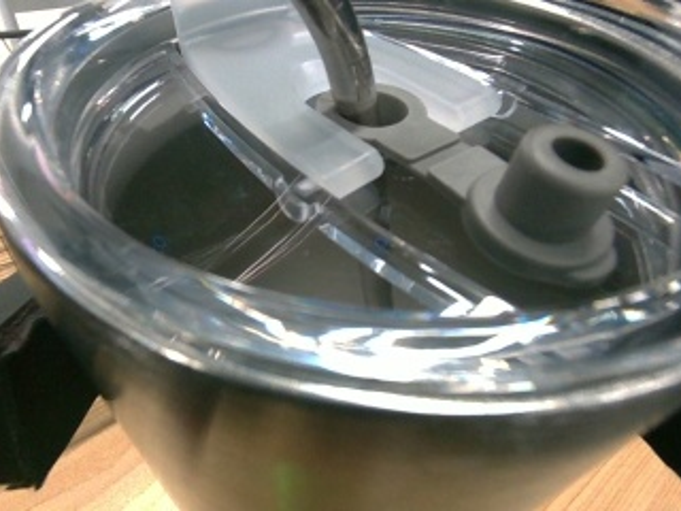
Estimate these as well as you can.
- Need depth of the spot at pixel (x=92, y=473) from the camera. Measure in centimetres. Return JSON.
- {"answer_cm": 19.7}
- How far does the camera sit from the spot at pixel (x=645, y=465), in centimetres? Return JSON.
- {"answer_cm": 23.2}
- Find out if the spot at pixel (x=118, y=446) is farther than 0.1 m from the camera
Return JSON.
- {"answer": true}
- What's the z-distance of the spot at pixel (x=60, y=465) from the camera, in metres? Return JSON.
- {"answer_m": 0.198}
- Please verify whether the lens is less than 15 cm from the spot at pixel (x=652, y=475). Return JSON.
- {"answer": false}
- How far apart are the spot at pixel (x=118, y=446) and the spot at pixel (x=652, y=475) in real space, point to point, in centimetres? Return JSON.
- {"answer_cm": 25.3}
